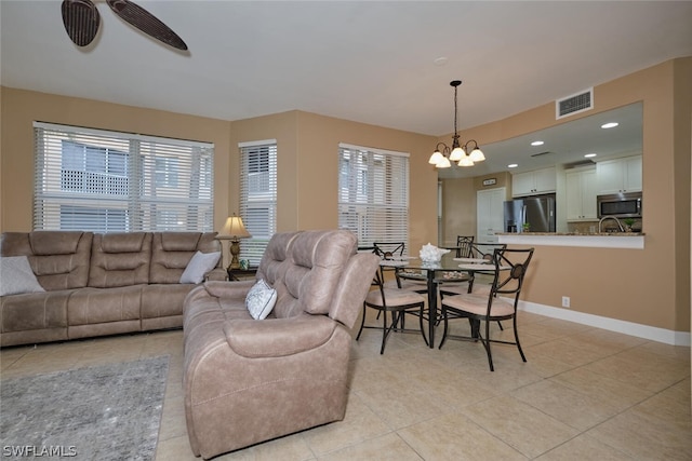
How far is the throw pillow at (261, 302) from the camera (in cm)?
206.8
